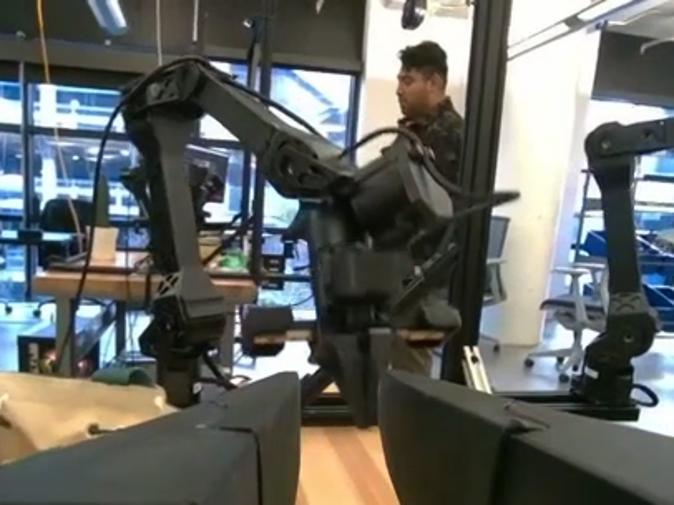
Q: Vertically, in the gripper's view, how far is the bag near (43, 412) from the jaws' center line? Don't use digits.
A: thirteen centimetres down
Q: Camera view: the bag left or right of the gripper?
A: left
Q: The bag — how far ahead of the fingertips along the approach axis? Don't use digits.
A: twenty-one centimetres
